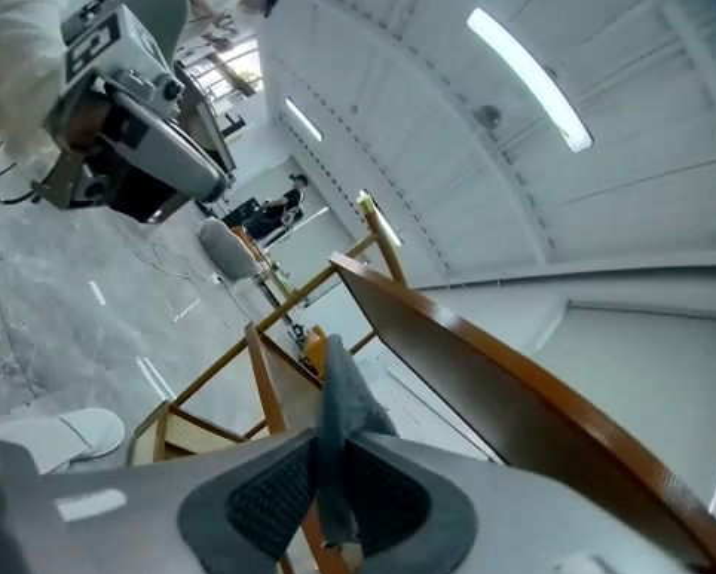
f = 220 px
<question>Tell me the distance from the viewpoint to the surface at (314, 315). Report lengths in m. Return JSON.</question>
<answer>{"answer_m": 5.41}</answer>
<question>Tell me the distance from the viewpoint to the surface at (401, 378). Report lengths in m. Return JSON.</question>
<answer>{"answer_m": 1.38}</answer>
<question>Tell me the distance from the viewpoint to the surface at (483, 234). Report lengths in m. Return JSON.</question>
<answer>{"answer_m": 2.92}</answer>
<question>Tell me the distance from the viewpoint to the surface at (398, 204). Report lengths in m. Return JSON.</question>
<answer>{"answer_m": 3.94}</answer>
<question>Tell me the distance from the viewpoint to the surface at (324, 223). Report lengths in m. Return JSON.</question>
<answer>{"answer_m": 5.86}</answer>
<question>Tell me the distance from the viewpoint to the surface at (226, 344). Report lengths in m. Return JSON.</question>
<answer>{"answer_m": 1.27}</answer>
